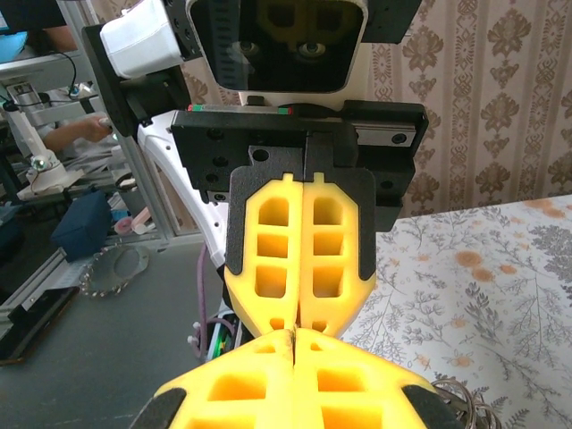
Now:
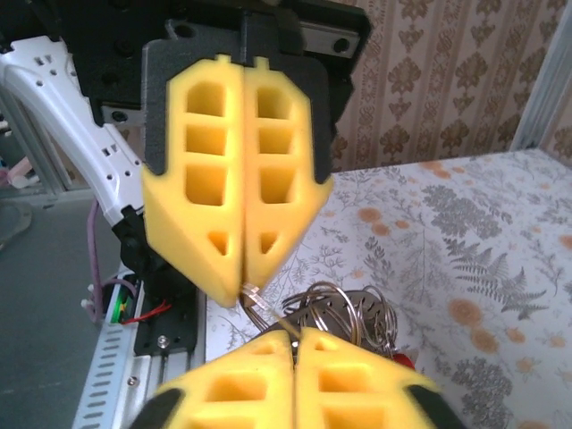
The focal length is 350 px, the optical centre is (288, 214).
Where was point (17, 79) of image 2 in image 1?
[152, 145]
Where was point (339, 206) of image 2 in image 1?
[433, 250]
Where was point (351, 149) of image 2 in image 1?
[444, 190]
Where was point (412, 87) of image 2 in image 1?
[509, 122]
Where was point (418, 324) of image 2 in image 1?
[538, 386]
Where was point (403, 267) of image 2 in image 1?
[513, 318]
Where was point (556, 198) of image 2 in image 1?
out of view
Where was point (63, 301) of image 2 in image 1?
[172, 336]
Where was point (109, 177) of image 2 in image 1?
[216, 224]
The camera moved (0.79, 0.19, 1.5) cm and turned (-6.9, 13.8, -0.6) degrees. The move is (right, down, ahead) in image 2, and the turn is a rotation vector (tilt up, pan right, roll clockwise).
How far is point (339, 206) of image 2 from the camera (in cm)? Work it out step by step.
Same point in image 1: (433, 250)
Lens distortion: small
Without the rotation = (433, 250) rotated by (6.9, -13.8, 0.6) degrees = (341, 208)
Parallax in x = 341 − 339 = 2 px, too small to triangulate
Estimated depth ≈ 61.4 cm
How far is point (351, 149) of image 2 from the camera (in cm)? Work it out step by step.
Same point in image 1: (444, 190)
Lens distortion: small
Without the rotation = (444, 190) rotated by (6.9, -13.8, 0.6) degrees = (353, 151)
Parallax in x = 353 − 351 = 2 px, too small to triangulate
Estimated depth ≈ 76.4 cm
